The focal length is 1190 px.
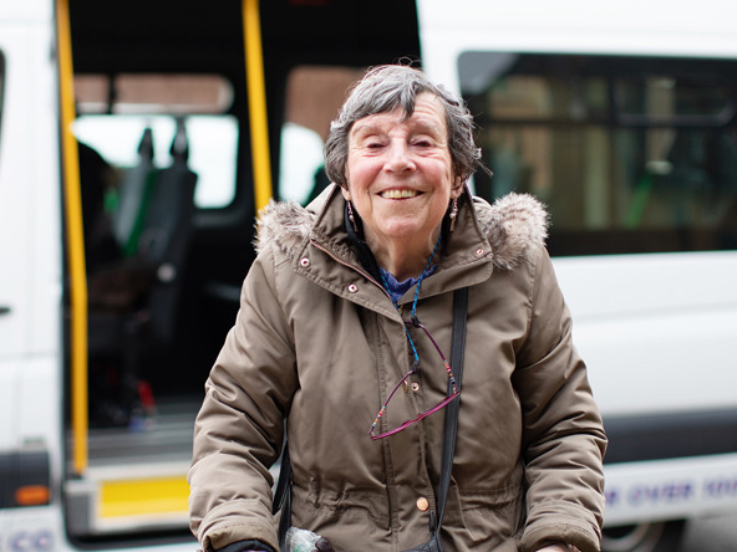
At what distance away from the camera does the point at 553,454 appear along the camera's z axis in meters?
2.19

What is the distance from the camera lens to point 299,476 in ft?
7.09

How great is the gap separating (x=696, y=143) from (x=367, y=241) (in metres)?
3.41

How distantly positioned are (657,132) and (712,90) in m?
0.29

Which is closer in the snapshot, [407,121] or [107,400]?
[407,121]

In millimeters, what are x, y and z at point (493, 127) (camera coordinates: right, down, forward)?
(519, -619, 4987)

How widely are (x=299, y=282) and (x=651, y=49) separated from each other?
3.32 metres

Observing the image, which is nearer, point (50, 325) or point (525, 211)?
point (525, 211)

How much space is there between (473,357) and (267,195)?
8.37 ft

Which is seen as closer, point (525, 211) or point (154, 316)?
point (525, 211)

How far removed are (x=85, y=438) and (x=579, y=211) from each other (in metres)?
2.25

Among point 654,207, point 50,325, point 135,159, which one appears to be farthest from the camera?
point 135,159

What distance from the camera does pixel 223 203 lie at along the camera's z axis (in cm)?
699

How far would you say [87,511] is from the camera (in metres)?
4.29

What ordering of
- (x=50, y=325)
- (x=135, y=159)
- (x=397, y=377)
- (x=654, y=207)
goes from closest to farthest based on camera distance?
1. (x=397, y=377)
2. (x=50, y=325)
3. (x=654, y=207)
4. (x=135, y=159)

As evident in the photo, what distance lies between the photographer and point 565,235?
5.01 meters

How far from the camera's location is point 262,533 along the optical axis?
6.60 ft

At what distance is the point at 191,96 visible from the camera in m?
6.81

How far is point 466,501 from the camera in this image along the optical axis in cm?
214

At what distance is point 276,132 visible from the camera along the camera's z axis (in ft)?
22.4

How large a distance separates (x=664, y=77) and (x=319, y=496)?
3.50m

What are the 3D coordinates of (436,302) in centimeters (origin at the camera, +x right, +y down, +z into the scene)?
(12, 5, 215)

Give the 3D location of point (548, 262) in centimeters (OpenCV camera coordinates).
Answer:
(34, -2, 229)
